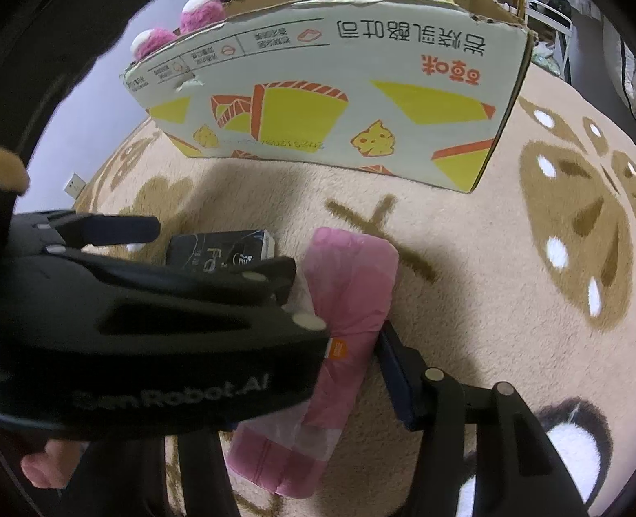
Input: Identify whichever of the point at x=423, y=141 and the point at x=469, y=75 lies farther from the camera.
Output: point at x=423, y=141
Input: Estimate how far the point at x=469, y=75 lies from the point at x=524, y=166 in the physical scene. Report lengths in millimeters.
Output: 114
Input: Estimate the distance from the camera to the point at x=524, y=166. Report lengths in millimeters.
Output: 129
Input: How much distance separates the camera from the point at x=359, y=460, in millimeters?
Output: 89
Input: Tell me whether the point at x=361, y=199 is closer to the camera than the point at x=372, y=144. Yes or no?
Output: No.
